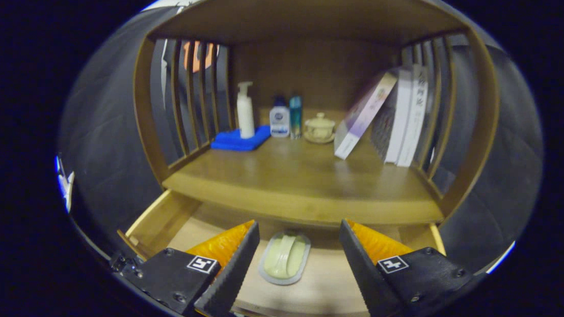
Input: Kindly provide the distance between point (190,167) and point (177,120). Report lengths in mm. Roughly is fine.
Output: Approximately 132 mm.
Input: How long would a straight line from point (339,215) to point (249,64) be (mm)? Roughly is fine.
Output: Approximately 516 mm.
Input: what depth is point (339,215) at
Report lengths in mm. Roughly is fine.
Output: Approximately 194 mm.
